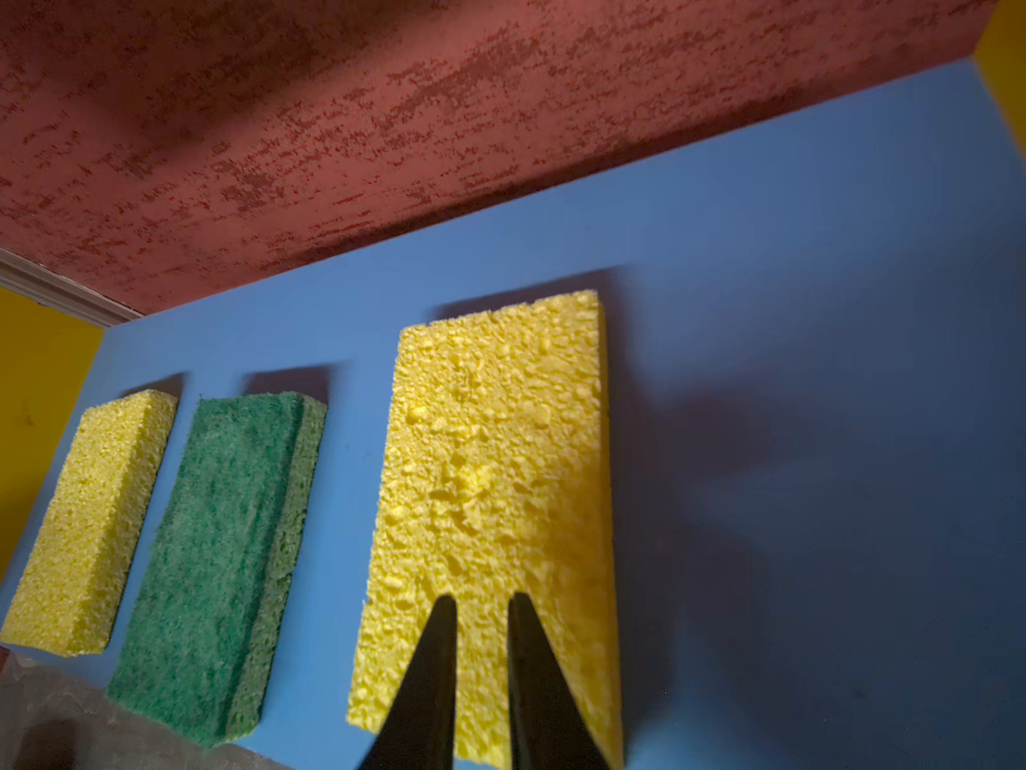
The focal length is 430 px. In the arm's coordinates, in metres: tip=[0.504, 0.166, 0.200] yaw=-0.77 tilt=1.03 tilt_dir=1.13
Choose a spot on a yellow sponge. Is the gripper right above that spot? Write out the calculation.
Yellow sponge: pixel (492, 522)
Spot straight below the gripper: (533, 618)
Error right in the image ~ -0.004 m
Error up in the image ~ 0.023 m
Image right, in the arm's axes = (cos(yaw), sin(yaw)) = (cos(-0.77), sin(-0.77)) = (0.718, -0.696)
Image up, in the arm's axes = (-sin(yaw), cos(yaw)) = (0.696, 0.718)
Move = error right * image right + error up * image up = -0.004 * (0.718, -0.696) + 0.023 * (0.696, 0.718) = (0.013, 0.019) m
New position = tip + move = (0.504, 0.166) + (0.013, 0.019) = (0.517, 0.185) m
Distance to move = sqrt(0.013**2 + 0.019**2) = 0.023 m
Lined up (within 0.02 m)? 0.023 >= 0.02, so no
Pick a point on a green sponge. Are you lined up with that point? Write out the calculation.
Green sponge: pixel (215, 586)
Spot straight below the gripper: (533, 618)
Error right in the image ~ -0.119 m
Error up in the image ~ 0.010 m
Image right, in the arm's axes = (cos(yaw), sin(yaw)) = (cos(-0.77), sin(-0.77)) = (0.718, -0.696)
Image up, in the arm's axes = (-sin(yaw), cos(yaw)) = (0.696, 0.718)
Move = error right * image right + error up * image up = -0.119 * (0.718, -0.696) + 0.010 * (0.696, 0.718) = (-0.078, 0.090) m
New position = tip + move = (0.504, 0.166) + (-0.078, 0.090) = (0.426, 0.256) m
Distance to move = sqrt((-0.078)**2 + 0.090**2) = 0.119 m
Lined up (within 0.02 m)? 0.119 >= 0.02, so no
